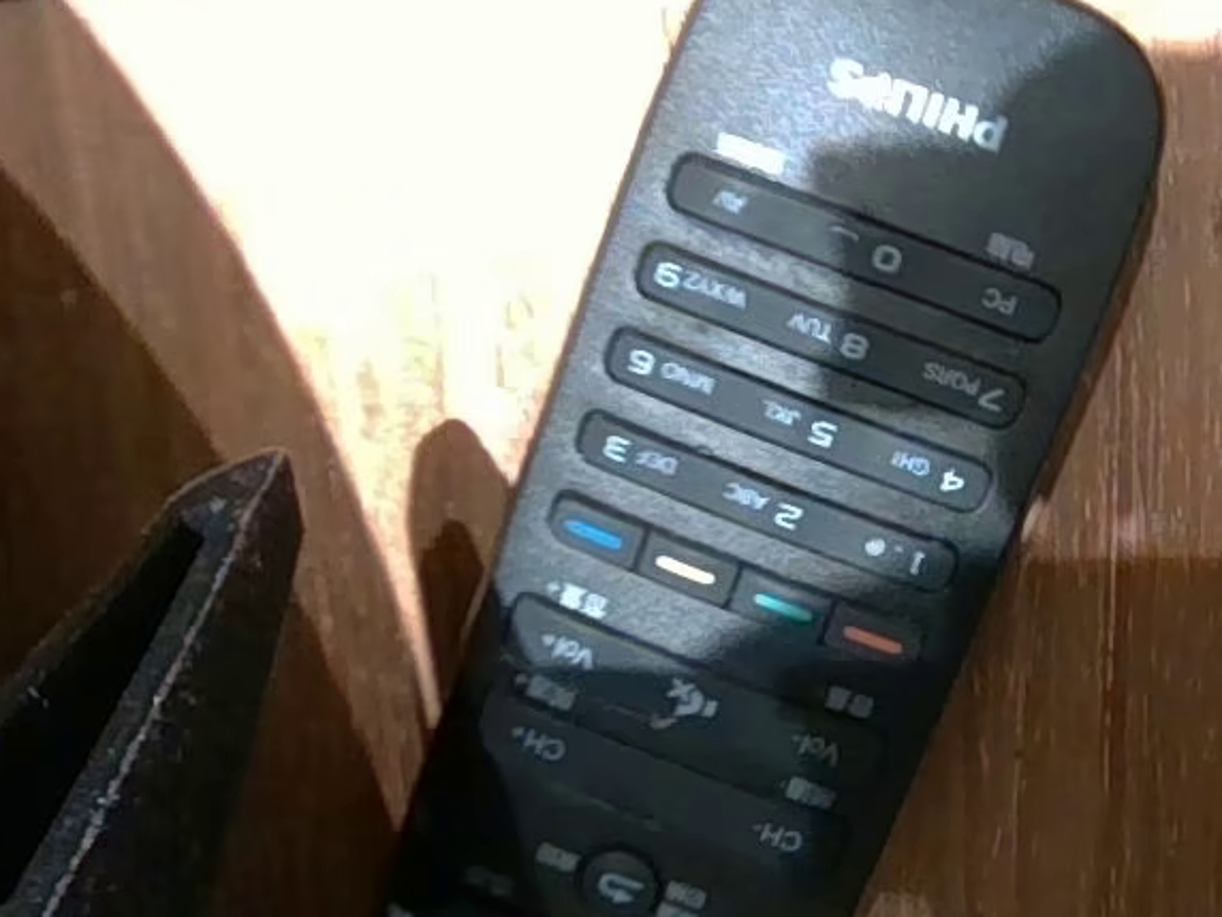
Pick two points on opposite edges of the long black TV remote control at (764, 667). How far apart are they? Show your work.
Real span ≈ 5.3 cm
Opposite edges: (494, 566), (930, 730)
Span in pixels = √((930 − 494)² + (730 − 566)²) = 466 px
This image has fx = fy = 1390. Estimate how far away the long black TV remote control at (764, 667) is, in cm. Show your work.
Distance from the camera = focal length × real span / span in pixels = 1390 × 5.3 / 466 = 15.8 cm
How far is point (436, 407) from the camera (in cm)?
17.2
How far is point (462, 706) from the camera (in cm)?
16.4
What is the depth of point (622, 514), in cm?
15.7
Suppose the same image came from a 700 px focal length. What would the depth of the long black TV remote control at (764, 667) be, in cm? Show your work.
Distance from the camera = focal length × real span / span in pixels = 700 × 5.3 / 466 = 8.0 cm
